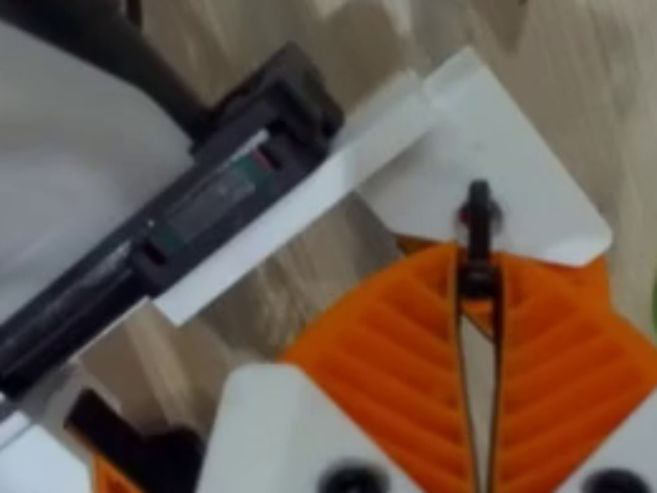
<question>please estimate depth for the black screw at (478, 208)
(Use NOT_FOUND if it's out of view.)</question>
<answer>7.7 inches</answer>
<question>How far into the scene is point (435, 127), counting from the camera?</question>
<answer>7.7 inches</answer>
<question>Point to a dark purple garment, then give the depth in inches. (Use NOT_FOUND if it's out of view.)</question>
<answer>NOT_FOUND</answer>
